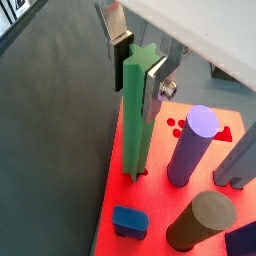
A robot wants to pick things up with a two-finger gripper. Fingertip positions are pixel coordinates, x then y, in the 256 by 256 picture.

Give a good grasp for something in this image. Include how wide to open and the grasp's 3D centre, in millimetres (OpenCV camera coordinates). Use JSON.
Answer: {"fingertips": [[172, 126], [214, 158]], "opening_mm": 54, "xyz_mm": [81, 11, 186]}

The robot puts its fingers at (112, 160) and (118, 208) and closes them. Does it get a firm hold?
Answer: No

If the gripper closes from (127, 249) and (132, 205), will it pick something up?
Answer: Yes

